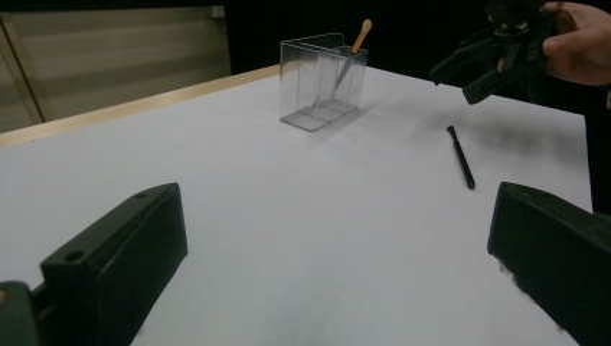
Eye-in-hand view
Along the camera's viewing axis, the brush at (463, 157) is 35.9cm out.
Relative to the camera, pixel (33, 118) sits at a depth of 122.3cm.
Relative to the camera, the organizer at (324, 81) sits at a depth of 38.0cm.
Straight-line distance, the organizer at (324, 81) to the brush at (463, 157): 18.5cm.
Looking through the camera, pixel (87, 82) is about 133.3cm away.
